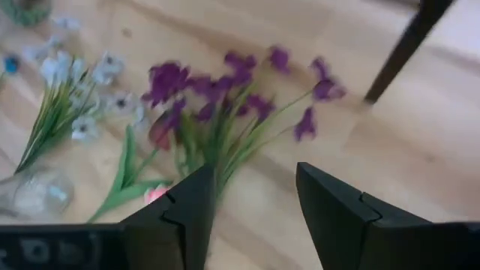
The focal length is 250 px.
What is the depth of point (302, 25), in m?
0.274
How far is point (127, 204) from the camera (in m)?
0.297
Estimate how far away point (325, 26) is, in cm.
26.6
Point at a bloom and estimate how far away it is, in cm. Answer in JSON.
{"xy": [305, 127], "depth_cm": 25.3}
